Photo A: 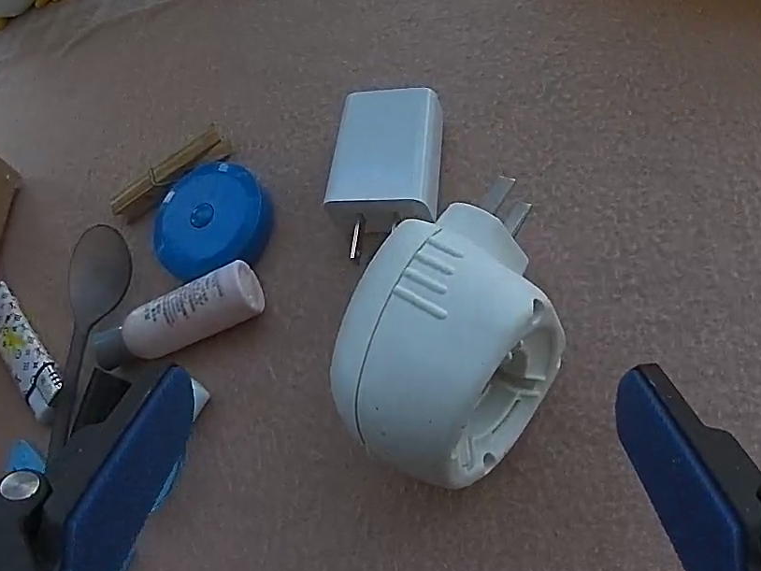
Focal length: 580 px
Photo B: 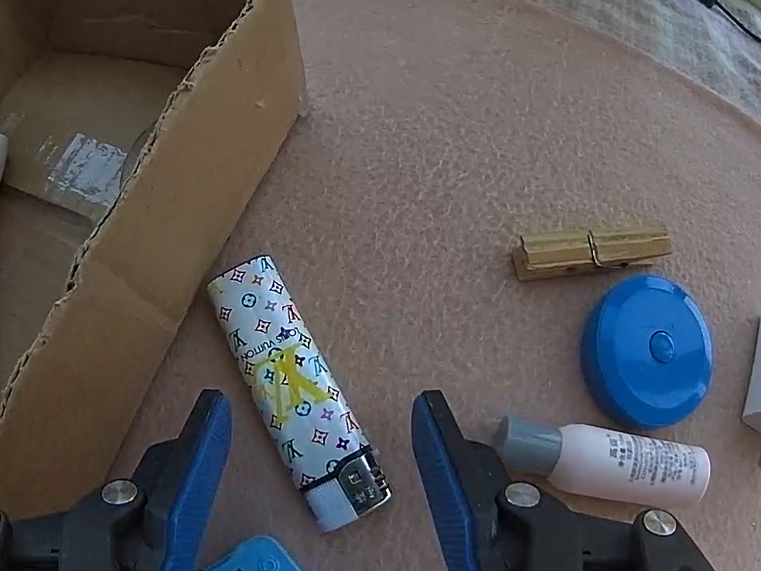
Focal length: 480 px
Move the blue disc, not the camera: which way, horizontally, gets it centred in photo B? left
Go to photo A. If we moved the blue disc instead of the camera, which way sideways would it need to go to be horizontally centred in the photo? right
